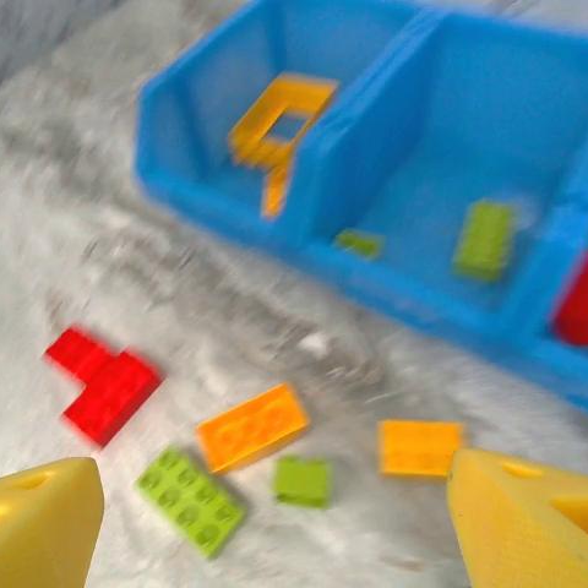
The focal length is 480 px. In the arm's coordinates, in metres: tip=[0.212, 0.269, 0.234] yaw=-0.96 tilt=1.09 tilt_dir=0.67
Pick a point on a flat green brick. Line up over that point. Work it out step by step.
Flat green brick: pixel (190, 500)
Spot straight below the gripper: (317, 587)
Error right in the picture ≈ -0.070 m
Error up in the picture ≈ 0.044 m
Picture right, in the arm's axes = (cos(yaw), sin(yaw)) = (cos(-0.96), sin(-0.96)) = (0.574, -0.819)
Picture up, in the arm's axes = (-sin(yaw), cos(yaw)) = (0.819, 0.574)
Move = error right * picture right + error up * picture up = -0.070 * (0.574, -0.819) + 0.044 * (0.819, 0.574) = (-0.004, 0.083) m
New position = tip + move = (0.212, 0.269) + (-0.004, 0.083) = (0.208, 0.352) m
Length of the move = sqrt((-0.004)^2 + 0.083^2) = 0.083 m
Already lined up (within 0.02 m)? 0.083 >= 0.02, so no
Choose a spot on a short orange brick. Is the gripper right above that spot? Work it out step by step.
Short orange brick: pixel (420, 447)
Spot straight below the gripper: (317, 587)
Error right in the picture ≈ 0.067 m
Error up in the picture ≈ 0.068 m
Picture right, in the arm's axes = (cos(yaw), sin(yaw)) = (cos(-0.96), sin(-0.96)) = (0.574, -0.819)
Picture up, in the arm's axes = (-sin(yaw), cos(yaw)) = (0.819, 0.574)
Move = error right * picture right + error up * picture up = 0.067 * (0.574, -0.819) + 0.068 * (0.819, 0.574) = (0.094, -0.016) m
New position = tip + move = (0.212, 0.269) + (0.094, -0.016) = (0.306, 0.253) m
Length of the move = sqrt(0.094^2 + (-0.016)^2) = 0.095 m
Lined up (within 0.02 m)? 0.095 >= 0.02, so no
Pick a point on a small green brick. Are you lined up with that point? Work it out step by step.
Small green brick: pixel (303, 482)
Spot straight below the gripper: (317, 587)
Error right in the picture ≈ -0.003 m
Error up in the picture ≈ 0.048 m
Picture right, in the arm's axes = (cos(yaw), sin(yaw)) = (cos(-0.96), sin(-0.96)) = (0.574, -0.819)
Picture up, in the arm's axes = (-sin(yaw), cos(yaw)) = (0.819, 0.574)
Move = error right * picture right + error up * picture up = -0.003 * (0.574, -0.819) + 0.048 * (0.819, 0.574) = (0.038, 0.030) m
New position = tip + move = (0.212, 0.269) + (0.038, 0.030) = (0.250, 0.299) m
Length of the move = sqrt(0.038^2 + 0.030^2) = 0.048 m
Lined up (within 0.02 m)? 0.048 >= 0.02, so no
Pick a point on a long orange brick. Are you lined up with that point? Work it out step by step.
Long orange brick: pixel (252, 426)
Spot straight below the gripper: (317, 587)
Error right in the picture ≈ -0.033 m
Error up in the picture ≈ 0.085 m
Picture right, in the arm's axes = (cos(yaw), sin(yaw)) = (cos(-0.96), sin(-0.96)) = (0.574, -0.819)
Picture up, in the arm's axes = (-sin(yaw), cos(yaw)) = (0.819, 0.574)
Move = error right * picture right + error up * picture up = -0.033 * (0.574, -0.819) + 0.085 * (0.819, 0.574) = (0.051, 0.076) m
New position = tip + move = (0.212, 0.269) + (0.051, 0.076) = (0.263, 0.345) m
Length of the move = sqrt(0.051^2 + 0.076^2) = 0.092 m
Lined up (within 0.02 m)? 0.092 >= 0.02, so no
